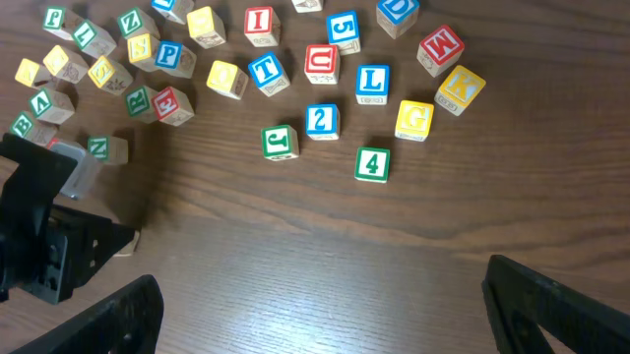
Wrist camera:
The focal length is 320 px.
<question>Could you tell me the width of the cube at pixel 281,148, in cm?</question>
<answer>3.7 cm.</answer>
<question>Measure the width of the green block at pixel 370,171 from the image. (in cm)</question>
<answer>2.9 cm.</answer>
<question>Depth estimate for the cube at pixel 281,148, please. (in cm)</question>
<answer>32.2 cm.</answer>
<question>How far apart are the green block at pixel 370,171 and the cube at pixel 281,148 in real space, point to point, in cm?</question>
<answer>9.2 cm.</answer>
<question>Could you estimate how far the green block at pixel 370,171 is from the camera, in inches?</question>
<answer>11.9 in.</answer>
